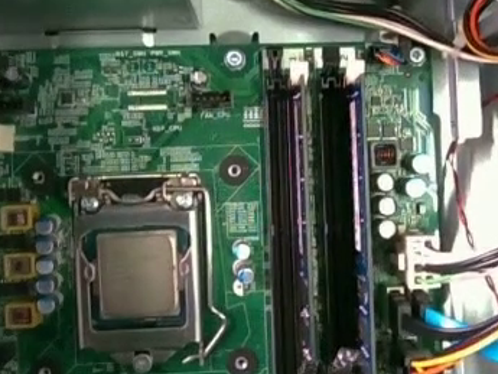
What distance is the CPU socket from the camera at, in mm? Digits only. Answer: 217
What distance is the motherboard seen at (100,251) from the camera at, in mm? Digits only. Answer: 215
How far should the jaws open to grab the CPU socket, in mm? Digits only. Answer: 49
